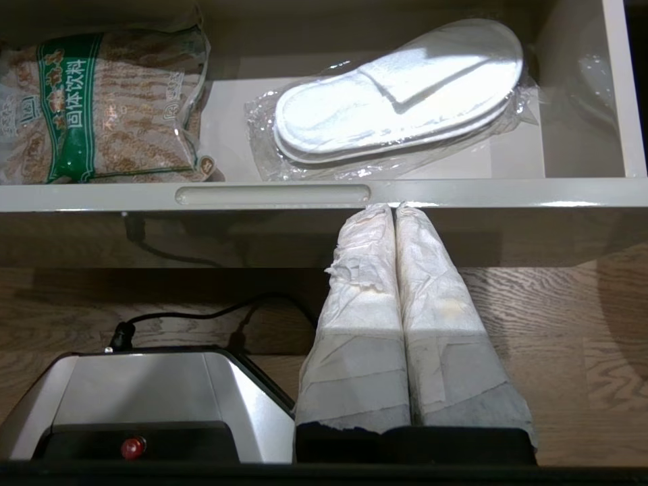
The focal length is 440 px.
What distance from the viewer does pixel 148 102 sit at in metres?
0.49

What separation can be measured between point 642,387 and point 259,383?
2.218ft

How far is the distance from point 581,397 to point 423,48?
66.6 cm

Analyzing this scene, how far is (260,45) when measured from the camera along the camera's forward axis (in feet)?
1.74

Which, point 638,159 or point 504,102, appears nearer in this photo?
point 638,159

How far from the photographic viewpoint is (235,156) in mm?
506

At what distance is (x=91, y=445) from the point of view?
60.8cm

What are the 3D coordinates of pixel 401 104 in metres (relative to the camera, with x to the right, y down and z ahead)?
(0.081, -0.143, 0.447)

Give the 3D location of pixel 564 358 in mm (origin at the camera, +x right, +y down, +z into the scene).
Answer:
(439, 209, 760)

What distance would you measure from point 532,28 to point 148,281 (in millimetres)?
796

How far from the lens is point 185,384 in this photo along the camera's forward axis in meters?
0.60

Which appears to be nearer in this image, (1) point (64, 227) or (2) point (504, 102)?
(1) point (64, 227)

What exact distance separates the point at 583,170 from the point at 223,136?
377 millimetres

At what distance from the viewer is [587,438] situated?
0.73 meters

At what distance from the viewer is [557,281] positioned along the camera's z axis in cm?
78.7

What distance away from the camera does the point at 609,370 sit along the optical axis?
747mm

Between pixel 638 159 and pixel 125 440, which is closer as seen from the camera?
pixel 638 159

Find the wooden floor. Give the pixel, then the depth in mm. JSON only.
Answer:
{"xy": [595, 325], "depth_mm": 764}
